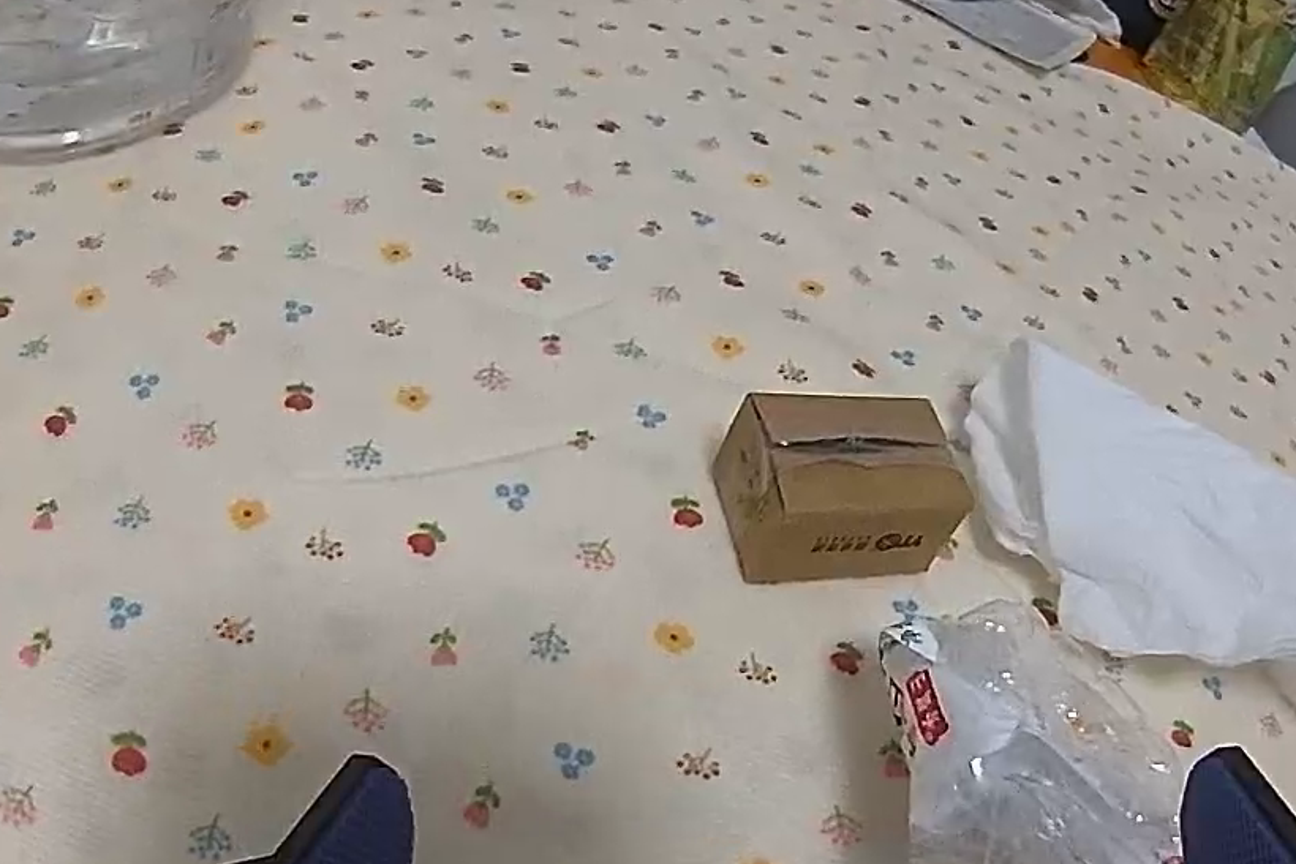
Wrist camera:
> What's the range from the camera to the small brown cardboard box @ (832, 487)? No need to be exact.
19 cm
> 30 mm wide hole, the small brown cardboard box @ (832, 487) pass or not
no
